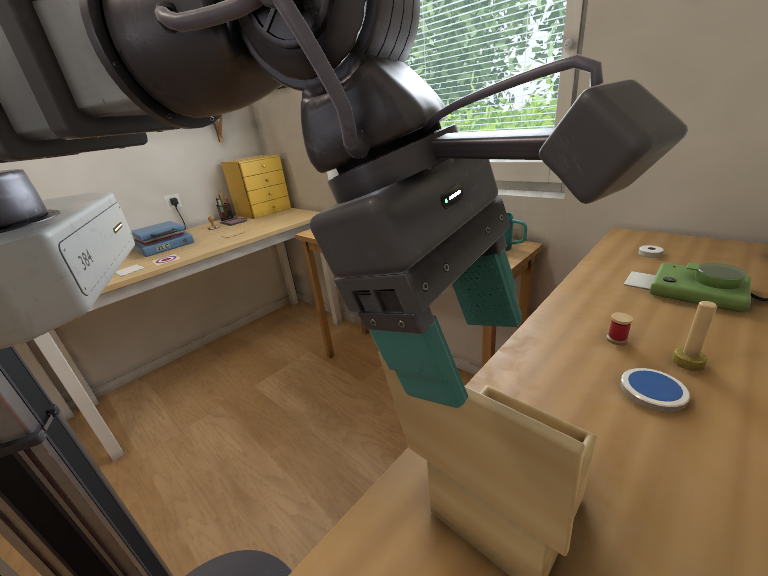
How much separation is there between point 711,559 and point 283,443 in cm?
154.2

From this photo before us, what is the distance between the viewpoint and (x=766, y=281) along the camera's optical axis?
2.454 ft

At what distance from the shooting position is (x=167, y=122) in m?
0.194

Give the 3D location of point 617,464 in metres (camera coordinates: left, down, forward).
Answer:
(-0.278, 0.210, 0.420)

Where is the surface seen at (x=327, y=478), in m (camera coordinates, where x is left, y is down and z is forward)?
(0.227, 0.765, 1.414)

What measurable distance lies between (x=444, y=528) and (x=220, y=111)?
16.82 inches

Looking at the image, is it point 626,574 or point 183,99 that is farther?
point 626,574

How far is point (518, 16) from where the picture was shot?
682.7cm

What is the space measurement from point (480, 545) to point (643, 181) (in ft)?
3.784

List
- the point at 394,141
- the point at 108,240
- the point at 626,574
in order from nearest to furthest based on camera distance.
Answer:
the point at 394,141, the point at 626,574, the point at 108,240

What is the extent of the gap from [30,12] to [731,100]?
51.56 inches

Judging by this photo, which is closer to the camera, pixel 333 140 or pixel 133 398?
pixel 333 140

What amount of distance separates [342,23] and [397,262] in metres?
0.091

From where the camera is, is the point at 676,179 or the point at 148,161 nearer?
the point at 676,179

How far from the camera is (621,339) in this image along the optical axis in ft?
1.996

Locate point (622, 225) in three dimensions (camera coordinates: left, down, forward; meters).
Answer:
(-0.779, -0.204, 1.150)

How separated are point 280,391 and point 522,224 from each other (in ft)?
4.816

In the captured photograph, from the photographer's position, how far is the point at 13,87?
7.75 inches

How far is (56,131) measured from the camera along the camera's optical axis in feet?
0.652

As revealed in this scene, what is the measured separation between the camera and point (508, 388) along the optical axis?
1.800 ft

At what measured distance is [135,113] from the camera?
211 millimetres

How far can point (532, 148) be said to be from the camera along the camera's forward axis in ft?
0.379

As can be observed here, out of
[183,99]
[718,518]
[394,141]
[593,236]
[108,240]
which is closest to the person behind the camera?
[394,141]
